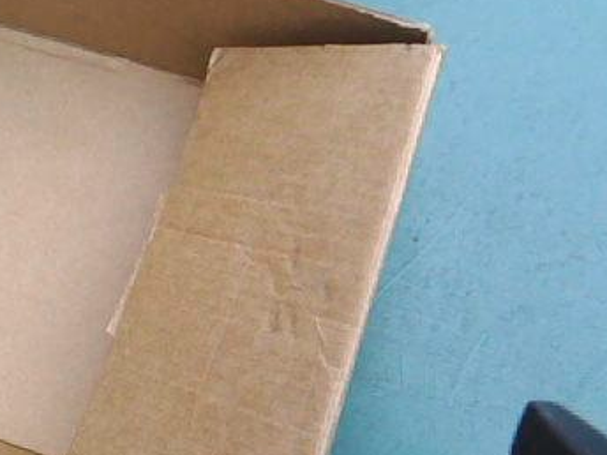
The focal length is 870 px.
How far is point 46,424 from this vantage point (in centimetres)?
36.6

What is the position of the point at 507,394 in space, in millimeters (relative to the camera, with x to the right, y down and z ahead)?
(83, 68, 368)

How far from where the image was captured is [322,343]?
24.5cm

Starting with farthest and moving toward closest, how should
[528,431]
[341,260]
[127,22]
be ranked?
[127,22], [341,260], [528,431]

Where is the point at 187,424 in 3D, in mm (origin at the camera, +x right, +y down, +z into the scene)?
(-35, 60, 263)

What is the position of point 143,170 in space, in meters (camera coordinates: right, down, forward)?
(-0.072, -0.026, 0.389)

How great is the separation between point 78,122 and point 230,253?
150 millimetres

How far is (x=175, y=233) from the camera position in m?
0.301

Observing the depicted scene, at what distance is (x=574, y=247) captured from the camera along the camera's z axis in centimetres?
38.0

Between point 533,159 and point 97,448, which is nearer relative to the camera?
point 97,448

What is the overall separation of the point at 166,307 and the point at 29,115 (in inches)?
6.08

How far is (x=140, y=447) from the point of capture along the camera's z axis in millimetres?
272

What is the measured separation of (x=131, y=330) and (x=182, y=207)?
0.153 feet

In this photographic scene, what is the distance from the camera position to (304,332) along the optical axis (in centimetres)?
25.0

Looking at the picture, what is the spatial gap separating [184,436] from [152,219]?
14.3cm

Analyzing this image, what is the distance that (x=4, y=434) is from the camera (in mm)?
365

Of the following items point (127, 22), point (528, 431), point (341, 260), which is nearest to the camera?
point (528, 431)

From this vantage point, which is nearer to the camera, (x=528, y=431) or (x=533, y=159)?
(x=528, y=431)

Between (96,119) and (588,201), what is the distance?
0.718 ft

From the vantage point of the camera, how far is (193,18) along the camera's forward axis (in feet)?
1.064

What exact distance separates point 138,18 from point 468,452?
0.220 m

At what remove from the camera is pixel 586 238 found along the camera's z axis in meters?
0.381

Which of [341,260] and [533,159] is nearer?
[341,260]
